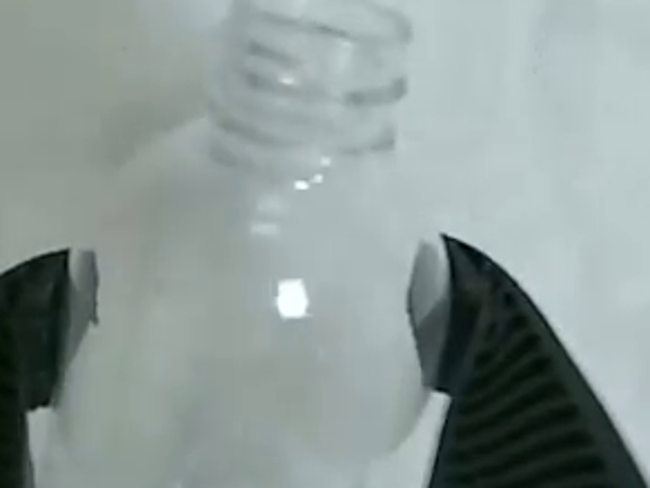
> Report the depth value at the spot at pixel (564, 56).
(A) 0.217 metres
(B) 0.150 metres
B
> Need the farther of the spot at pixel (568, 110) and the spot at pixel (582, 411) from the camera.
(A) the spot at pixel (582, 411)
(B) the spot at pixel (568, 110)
B
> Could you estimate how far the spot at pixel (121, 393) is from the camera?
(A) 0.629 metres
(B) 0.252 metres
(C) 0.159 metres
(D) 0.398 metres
C
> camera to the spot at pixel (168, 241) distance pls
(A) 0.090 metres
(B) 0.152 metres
B
